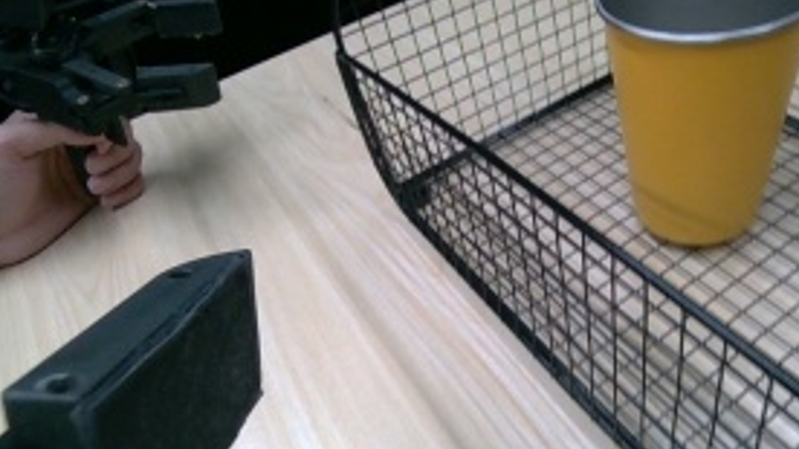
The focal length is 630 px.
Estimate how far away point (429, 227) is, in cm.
34.5
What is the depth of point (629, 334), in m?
0.277
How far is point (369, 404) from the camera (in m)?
0.277
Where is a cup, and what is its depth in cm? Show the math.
Location: (707, 99)
Endpoints: (610, 58), (786, 114)
Span in pixels = √((786 − 610)² + (114 − 58)²) = 185 px
Real span ≈ 7.4 cm
Depth = focal length × real span ÷ span in pixels = 630 × 7.4 ÷ 185 = 25.2 cm
